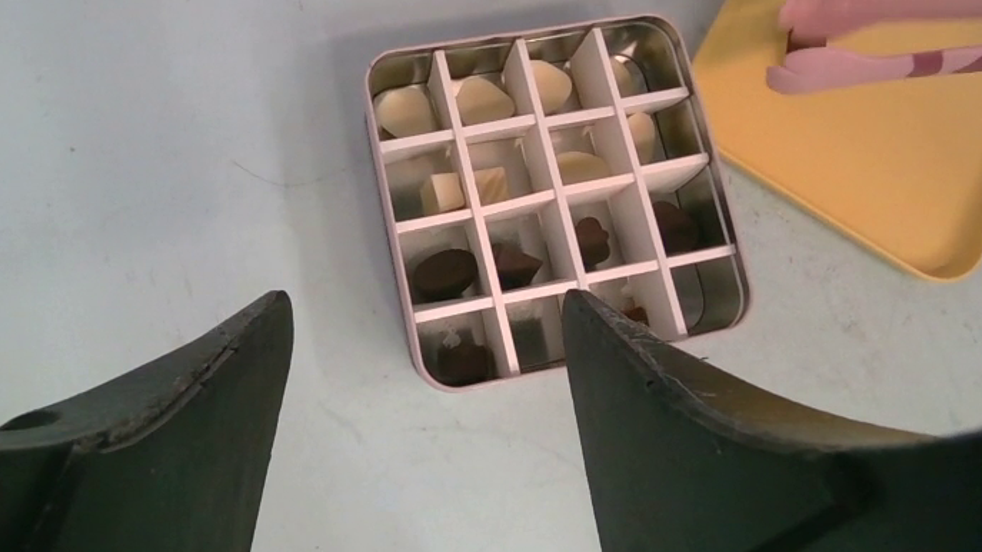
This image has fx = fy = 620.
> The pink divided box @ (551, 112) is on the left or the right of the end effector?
right
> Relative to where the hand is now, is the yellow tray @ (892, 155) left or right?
right
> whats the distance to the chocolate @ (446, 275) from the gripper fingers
7.5 inches
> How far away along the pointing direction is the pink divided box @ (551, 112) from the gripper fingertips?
8.0 inches
